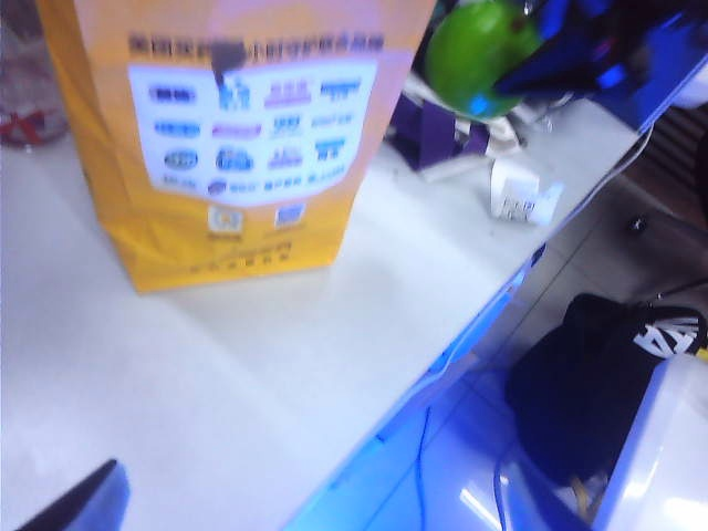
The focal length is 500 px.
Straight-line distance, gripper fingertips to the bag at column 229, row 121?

~189 mm.

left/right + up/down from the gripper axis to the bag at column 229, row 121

Left 56 mm and up 24 mm.

